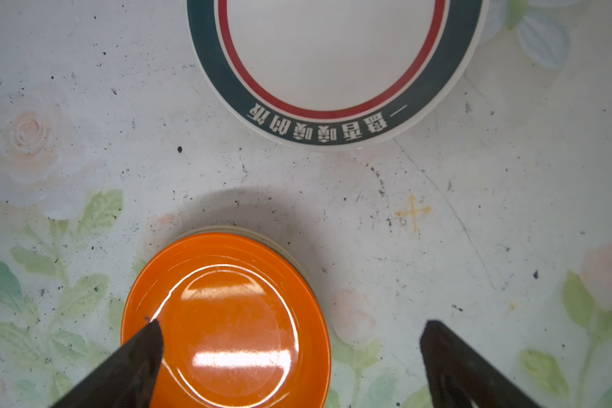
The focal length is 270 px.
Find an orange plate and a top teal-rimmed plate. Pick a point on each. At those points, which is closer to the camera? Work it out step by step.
Orange plate: pixel (230, 300), depth: about 20.0 cm
Top teal-rimmed plate: pixel (336, 26), depth: about 17.4 cm
Depths: 17.4 < 20.0
Answer: top teal-rimmed plate
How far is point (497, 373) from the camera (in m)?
0.068
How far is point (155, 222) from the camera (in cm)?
22.2
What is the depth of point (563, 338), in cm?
19.3
